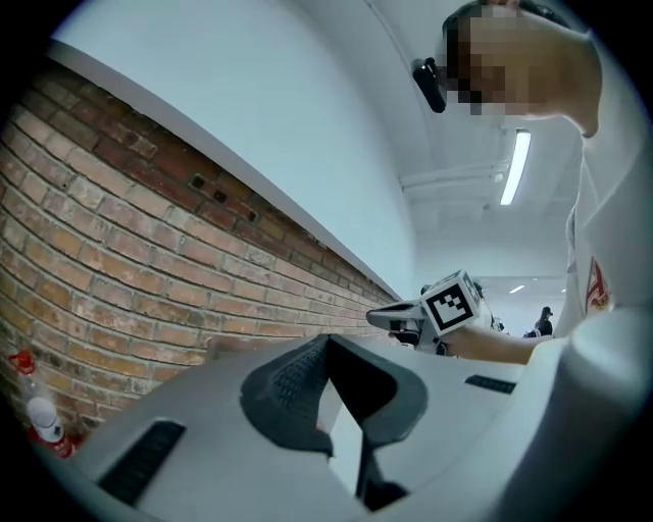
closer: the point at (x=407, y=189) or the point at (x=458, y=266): the point at (x=407, y=189)
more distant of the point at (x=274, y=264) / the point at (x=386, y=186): the point at (x=386, y=186)
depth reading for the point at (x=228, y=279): 0.41 m
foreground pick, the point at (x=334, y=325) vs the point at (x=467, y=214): the point at (x=334, y=325)
